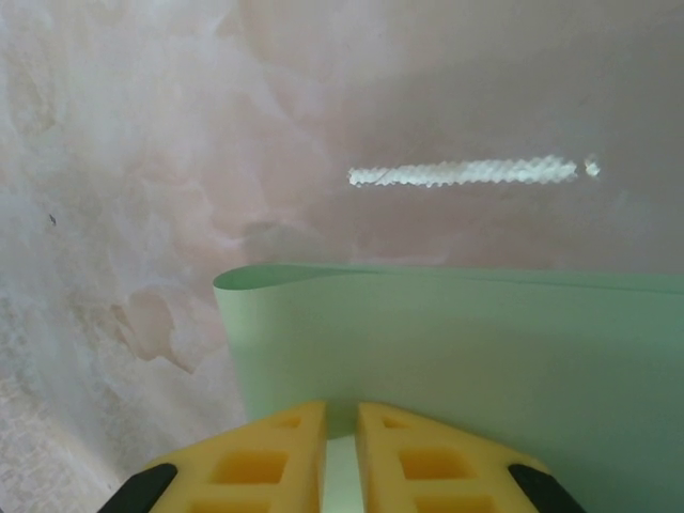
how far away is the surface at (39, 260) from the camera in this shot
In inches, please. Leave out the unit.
7.1
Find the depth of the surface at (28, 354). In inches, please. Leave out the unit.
9.0
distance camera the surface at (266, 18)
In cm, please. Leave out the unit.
7.8
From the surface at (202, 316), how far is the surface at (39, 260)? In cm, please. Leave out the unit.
11.3
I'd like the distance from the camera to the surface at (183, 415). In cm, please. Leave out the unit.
14.2
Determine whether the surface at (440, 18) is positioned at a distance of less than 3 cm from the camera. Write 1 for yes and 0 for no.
0
